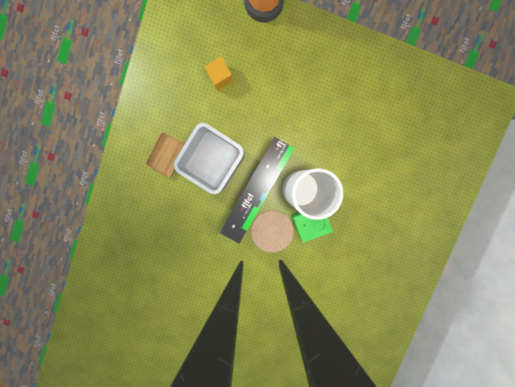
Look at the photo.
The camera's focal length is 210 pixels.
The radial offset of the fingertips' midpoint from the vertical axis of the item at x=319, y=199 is 4.3 in.
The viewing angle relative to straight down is 5 degrees.
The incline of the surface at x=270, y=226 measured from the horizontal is 0 degrees.
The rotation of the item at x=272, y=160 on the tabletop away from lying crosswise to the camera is 60 degrees.
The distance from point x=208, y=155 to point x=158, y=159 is 4.8 in.
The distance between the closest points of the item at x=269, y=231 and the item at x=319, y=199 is 1.2 in.
